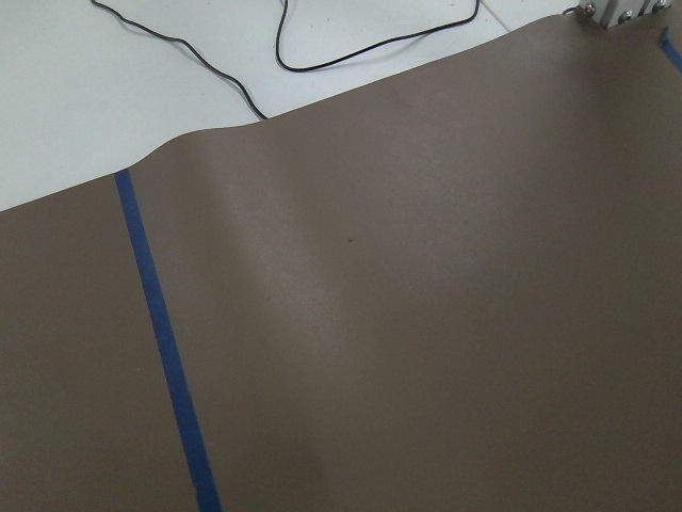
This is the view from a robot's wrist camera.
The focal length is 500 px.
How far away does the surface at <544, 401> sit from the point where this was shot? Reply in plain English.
From where the picture was taken, the surface at <544, 401> is about 25.2 cm away.
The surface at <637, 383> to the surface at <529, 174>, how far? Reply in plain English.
The direct distance between the surface at <637, 383> and the surface at <529, 174> works out to 14.0 cm.
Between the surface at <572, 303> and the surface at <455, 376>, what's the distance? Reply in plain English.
Taking depth into account, the surface at <572, 303> and the surface at <455, 376> are 8.0 cm apart.
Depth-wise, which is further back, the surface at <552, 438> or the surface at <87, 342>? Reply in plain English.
Of the surface at <552, 438> and the surface at <87, 342>, the camera is farther from the surface at <87, 342>.
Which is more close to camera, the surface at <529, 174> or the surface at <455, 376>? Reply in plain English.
When the surface at <529, 174> and the surface at <455, 376> are compared by distance to the camera, the closer is the surface at <455, 376>.
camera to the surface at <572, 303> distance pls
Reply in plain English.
Seen from the camera, the surface at <572, 303> lies at a depth of 27.7 cm.
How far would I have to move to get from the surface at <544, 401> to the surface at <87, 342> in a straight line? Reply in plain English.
The vector from the surface at <544, 401> to the surface at <87, 342> has a length of 24.9 cm.
